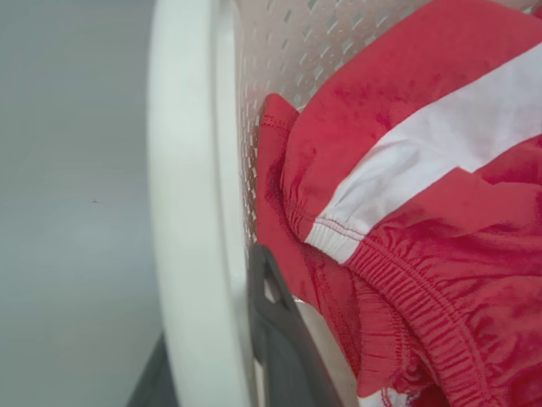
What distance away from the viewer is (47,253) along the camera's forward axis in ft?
1.003

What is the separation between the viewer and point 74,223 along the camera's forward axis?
31.6 cm

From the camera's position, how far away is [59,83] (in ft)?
1.088

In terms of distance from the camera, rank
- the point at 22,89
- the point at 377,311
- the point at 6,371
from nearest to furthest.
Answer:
the point at 377,311 < the point at 6,371 < the point at 22,89

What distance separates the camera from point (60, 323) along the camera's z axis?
0.980 ft

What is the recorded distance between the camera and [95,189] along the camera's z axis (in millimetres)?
327

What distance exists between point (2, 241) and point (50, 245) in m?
0.042

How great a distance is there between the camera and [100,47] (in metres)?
0.344

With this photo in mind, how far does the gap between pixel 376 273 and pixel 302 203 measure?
0.043m

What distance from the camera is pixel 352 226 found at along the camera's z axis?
160 mm

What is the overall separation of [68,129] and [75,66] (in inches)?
2.32

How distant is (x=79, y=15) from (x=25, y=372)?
33.1cm

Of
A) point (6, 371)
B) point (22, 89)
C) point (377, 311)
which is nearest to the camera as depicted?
point (377, 311)

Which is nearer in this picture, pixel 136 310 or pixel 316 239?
pixel 316 239

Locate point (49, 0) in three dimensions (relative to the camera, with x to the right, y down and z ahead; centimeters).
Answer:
(-20.5, -19.0, 33.8)

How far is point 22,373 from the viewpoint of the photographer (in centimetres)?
28.5

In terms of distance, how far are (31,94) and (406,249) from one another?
1.124ft

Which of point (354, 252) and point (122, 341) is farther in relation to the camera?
point (122, 341)

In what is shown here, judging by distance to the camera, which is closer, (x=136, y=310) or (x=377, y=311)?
(x=377, y=311)

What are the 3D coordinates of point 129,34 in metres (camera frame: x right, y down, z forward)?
(-0.133, -0.159, 0.352)

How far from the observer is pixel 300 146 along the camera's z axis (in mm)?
164

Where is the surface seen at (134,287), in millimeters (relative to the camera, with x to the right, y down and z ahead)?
(-123, 76, 318)

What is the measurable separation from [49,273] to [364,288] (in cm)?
27.8
